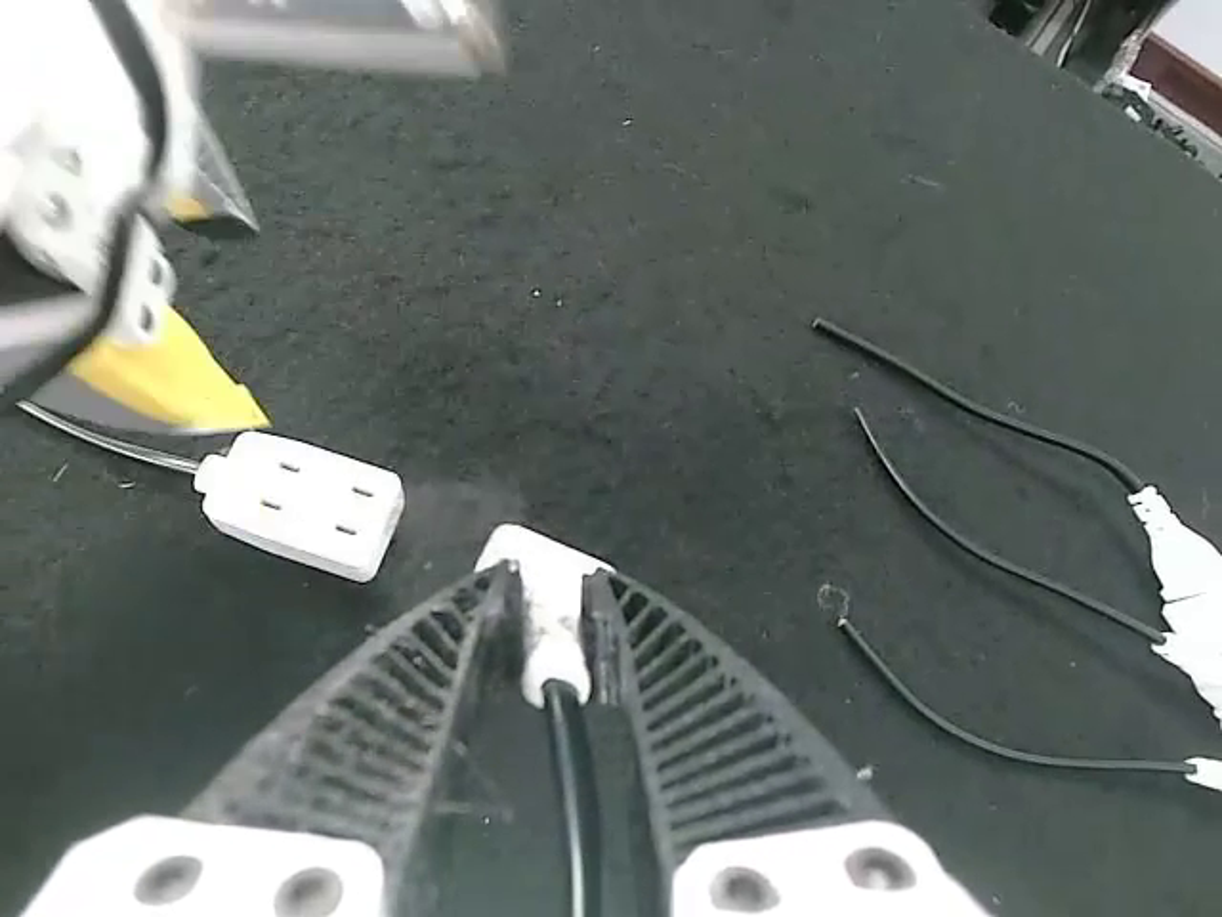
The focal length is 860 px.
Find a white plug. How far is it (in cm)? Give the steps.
Position in the image: (316, 507)
Opposite edges: (199, 468), (391, 532)
Apparent span = sqrt((391 - 199)^2 + (532 - 468)^2) = 202 px
Physical span: about 5.5 cm
Depth = focal length * physical span / apparent span = 860 * 5.5 / 202 = 23.4 cm
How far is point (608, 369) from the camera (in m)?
0.290
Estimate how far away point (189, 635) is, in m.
0.238
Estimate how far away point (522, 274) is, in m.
0.295
